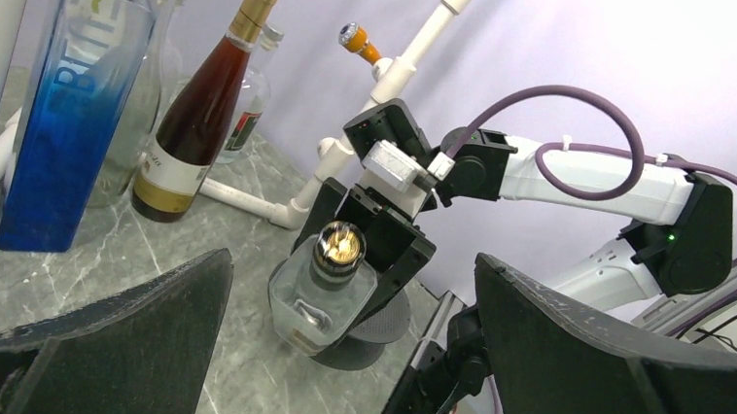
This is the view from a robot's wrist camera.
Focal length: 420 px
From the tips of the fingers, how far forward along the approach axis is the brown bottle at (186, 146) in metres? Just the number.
0.283
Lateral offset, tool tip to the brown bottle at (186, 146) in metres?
left: 0.210
